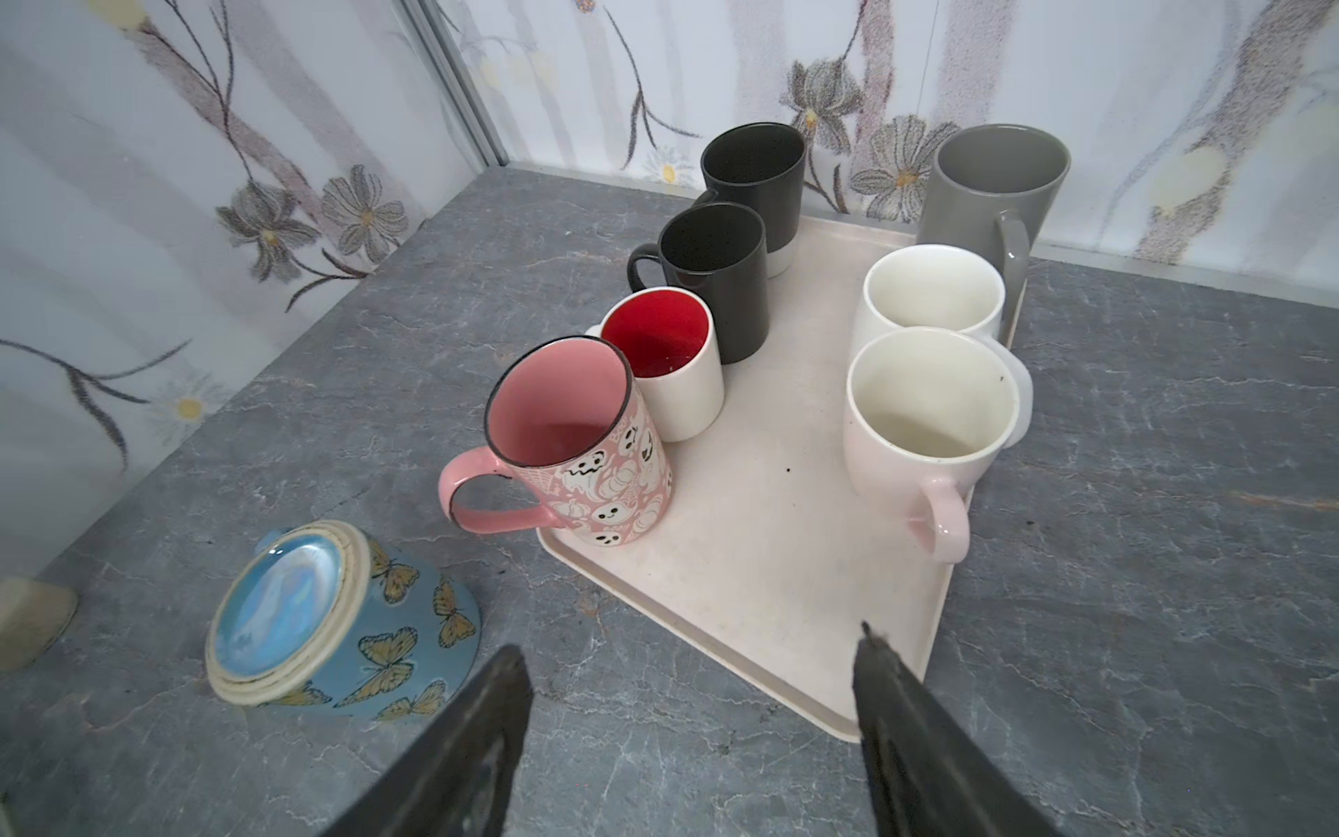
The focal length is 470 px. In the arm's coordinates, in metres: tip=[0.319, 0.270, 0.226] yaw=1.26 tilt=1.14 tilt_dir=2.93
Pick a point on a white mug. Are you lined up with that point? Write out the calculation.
White mug: at (657, 323)
Where the gripper would land if lowered vertically: (765, 749)
Error right in the picture ≈ -0.049 m
Error up in the picture ≈ 0.251 m
Picture right, in the arm's axes = (cos(yaw), sin(yaw)) = (cos(1.26), sin(1.26)) = (0.306, 0.952)
Picture up, in the arm's axes = (-sin(yaw), cos(yaw)) = (-0.952, 0.306)
Move = error right × picture right + error up × picture up = -0.049 × (0.306, 0.952) + 0.251 × (-0.952, 0.306) = (-0.254, 0.030) m
New position = tip + move = (0.319, 0.270) + (-0.254, 0.030) = (0.065, 0.300) m
Distance to move = √((-0.254)² + 0.030²) = 0.256 m
Lined up (within 0.02 m)? 0.256 ≥ 0.02, so no
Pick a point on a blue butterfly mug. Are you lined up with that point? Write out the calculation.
Blue butterfly mug: at (341, 632)
Where the gripper would land if lowered vertically: (765, 749)
Error right in the picture ≈ -0.190 m
Error up in the picture ≈ 0.041 m
Picture right, in the arm's axes = (cos(yaw), sin(yaw)) = (cos(1.26), sin(1.26)) = (0.306, 0.952)
Picture up, in the arm's axes = (-sin(yaw), cos(yaw)) = (-0.952, 0.306)
Move = error right × picture right + error up × picture up = -0.190 × (0.306, 0.952) + 0.041 × (-0.952, 0.306) = (-0.097, -0.168) m
New position = tip + move = (0.319, 0.270) + (-0.097, -0.168) = (0.222, 0.102) m
Distance to move = √((-0.097)² + (-0.168)²) = 0.194 m
Lined up (within 0.02 m)? 0.194 ≥ 0.02, so no
